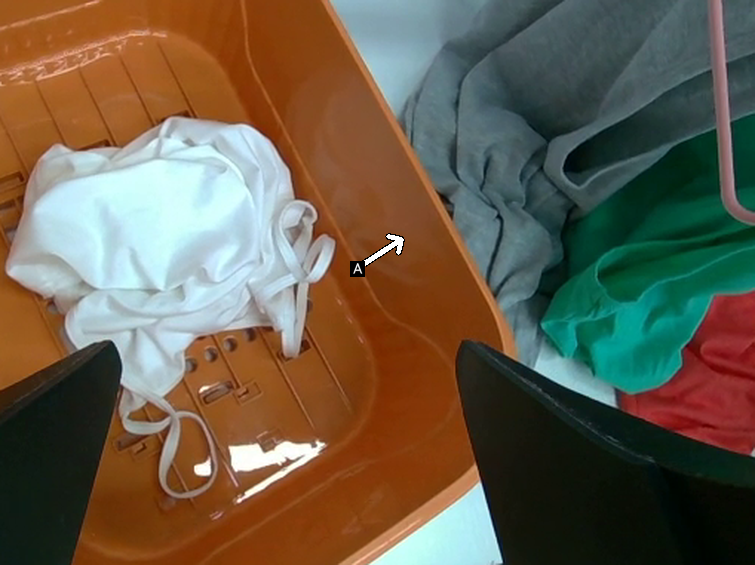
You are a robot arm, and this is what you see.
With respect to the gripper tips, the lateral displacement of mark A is 67 mm to the right.
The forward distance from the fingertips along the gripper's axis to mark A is 161 mm.
